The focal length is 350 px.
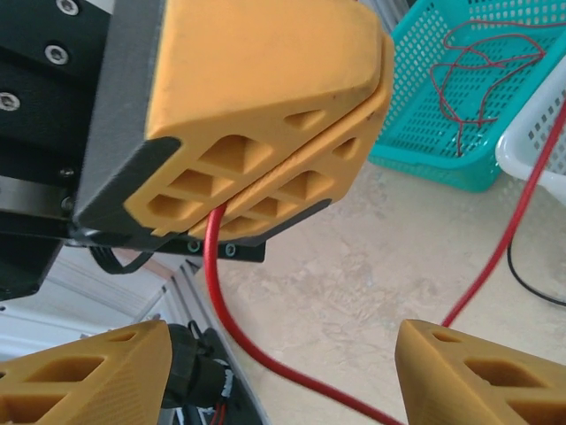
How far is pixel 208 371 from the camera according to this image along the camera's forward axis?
18.35 inches

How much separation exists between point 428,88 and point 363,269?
331 mm

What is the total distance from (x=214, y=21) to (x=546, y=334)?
385 mm

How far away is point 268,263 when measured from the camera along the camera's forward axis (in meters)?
0.597

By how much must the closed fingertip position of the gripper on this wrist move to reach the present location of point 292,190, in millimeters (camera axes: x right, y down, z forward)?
(2, -39, -11)

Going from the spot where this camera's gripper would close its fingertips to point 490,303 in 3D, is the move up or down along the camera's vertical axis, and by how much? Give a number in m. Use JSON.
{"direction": "down", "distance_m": 0.061}

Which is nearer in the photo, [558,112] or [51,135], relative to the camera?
[51,135]

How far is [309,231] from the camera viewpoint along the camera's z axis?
0.576 metres

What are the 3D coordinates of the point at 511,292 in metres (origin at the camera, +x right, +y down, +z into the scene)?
(0.232, 0.083, 0.347)

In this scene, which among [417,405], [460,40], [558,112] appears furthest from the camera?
[460,40]

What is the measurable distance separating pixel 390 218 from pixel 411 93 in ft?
0.775

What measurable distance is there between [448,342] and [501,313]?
12.94 inches

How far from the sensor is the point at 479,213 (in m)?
0.412

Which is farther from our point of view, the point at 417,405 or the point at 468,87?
the point at 468,87

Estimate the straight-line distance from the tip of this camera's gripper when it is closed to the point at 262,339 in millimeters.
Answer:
449

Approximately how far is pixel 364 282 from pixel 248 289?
21.5 cm

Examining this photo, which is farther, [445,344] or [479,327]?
[479,327]

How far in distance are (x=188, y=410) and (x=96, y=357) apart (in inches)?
20.99

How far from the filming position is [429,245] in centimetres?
43.0

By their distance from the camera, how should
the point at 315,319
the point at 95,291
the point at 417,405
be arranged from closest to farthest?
the point at 417,405 < the point at 315,319 < the point at 95,291

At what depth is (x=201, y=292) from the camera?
0.667 meters

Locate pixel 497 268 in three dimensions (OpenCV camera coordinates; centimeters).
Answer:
(23.0, 6.2, 36.7)

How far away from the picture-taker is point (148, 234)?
0.088 metres

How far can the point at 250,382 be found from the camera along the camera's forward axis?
0.484m

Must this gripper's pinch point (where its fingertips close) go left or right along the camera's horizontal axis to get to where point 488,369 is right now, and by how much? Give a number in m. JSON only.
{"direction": "right", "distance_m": 0.043}

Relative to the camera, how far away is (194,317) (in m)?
0.639

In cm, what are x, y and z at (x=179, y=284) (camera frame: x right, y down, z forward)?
(-21.2, 15.6, 72.9)
